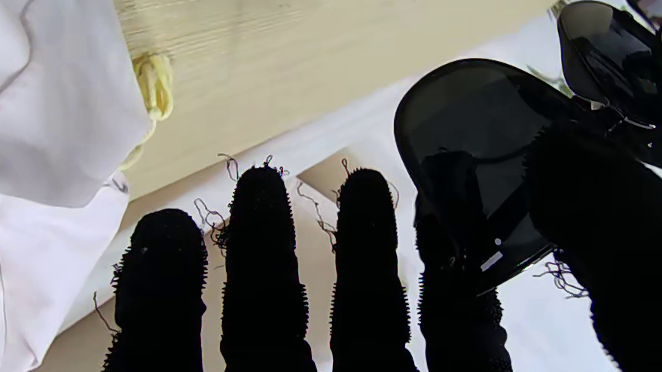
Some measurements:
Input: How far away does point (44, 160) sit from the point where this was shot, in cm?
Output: 12.8 cm
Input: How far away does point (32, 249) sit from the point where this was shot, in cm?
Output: 30.3 cm
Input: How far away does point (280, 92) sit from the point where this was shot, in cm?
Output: 42.3 cm
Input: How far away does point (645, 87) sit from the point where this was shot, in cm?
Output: 14.5 cm
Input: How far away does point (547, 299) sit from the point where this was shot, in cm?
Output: 58.7 cm
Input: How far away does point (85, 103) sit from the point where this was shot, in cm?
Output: 15.7 cm
